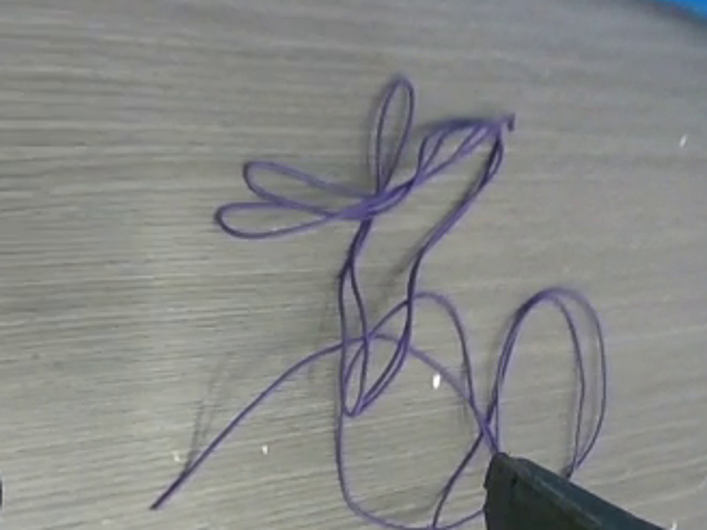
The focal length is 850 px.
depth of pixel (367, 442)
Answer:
32.6 centimetres
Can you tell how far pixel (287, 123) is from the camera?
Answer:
29.8 centimetres
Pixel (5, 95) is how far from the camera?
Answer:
24.4 centimetres
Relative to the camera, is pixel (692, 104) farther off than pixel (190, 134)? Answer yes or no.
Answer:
yes
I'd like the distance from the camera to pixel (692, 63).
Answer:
41.7 centimetres
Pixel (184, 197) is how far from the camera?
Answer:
27.7 centimetres
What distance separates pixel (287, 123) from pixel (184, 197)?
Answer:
4.6 centimetres
